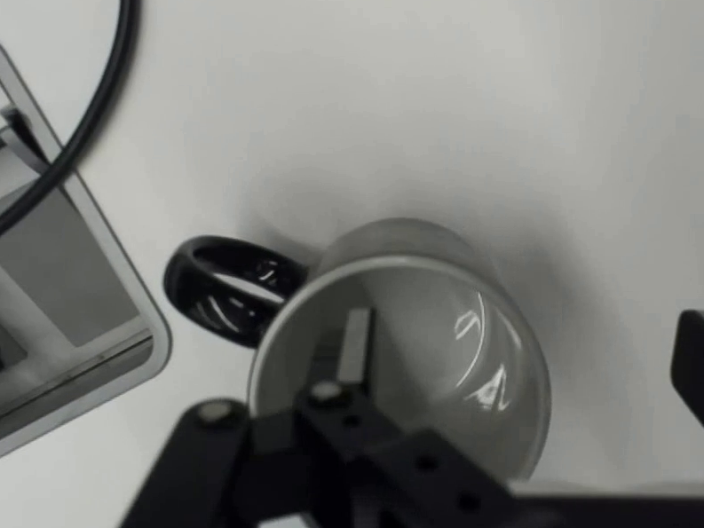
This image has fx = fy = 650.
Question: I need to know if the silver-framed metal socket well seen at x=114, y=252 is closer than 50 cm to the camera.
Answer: yep

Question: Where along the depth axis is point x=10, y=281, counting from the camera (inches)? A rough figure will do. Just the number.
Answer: 11

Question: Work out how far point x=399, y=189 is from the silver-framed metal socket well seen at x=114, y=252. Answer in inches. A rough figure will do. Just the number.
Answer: 5

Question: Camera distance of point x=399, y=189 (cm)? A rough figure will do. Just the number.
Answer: 26

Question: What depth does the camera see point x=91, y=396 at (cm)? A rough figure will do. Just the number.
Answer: 29

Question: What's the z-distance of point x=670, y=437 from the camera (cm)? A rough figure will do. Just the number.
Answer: 27

